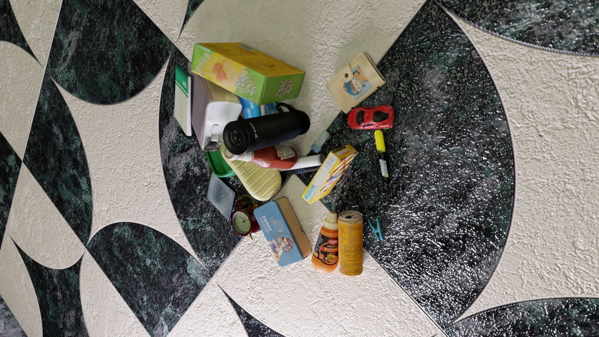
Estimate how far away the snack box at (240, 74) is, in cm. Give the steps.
Edges: (194, 48), (298, 95)
True size across the line of sight ~ 26.1 cm
Apparent size = sqrt((298 - 194)**2 + (95 - 48)**2) = 114 px
Focal length ~ 430 px
Depth = focal length * true size / apparent size = 430 * 26.1 / 114 = 98.4 cm
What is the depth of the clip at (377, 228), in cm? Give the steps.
Edges: (376, 217), (382, 240)
True size across the line of sight ~ 5.5 cm
Apparent size = sqrt((382 - 376)**2 + (240 - 217)**2) = 24 px
Depth = focal length * true size / apparent size = 430 * 5.5 / 24 = 98.5 cm
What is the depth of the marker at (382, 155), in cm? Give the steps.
Edges: (378, 129), (387, 180)
True size across the line of sight ~ 11.1 cm
Apparent size = sqrt((387 - 378)**2 + (180 - 129)**2) = 52 px
Depth = focal length * true size / apparent size = 430 * 11.1 / 52 = 91.8 cm
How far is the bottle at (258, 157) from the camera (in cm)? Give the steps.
Edges: (224, 157), (297, 157)
True size across the line of sight ~ 16.2 cm
Apparent size = 297 - 224 = 73 px
Depth = focal length * true size / apparent size = 430 * 16.2 / 73 = 95.4 cm
